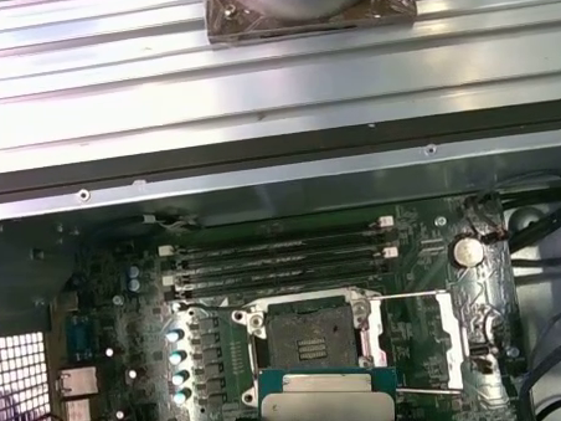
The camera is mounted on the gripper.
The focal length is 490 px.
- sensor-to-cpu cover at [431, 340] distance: 32 centimeters
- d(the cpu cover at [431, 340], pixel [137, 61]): 30 centimeters
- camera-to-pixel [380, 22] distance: 38 centimeters
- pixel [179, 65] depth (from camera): 39 centimeters
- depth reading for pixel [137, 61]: 39 centimeters
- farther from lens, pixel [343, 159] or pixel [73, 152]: pixel [73, 152]
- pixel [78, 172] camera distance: 20 centimeters
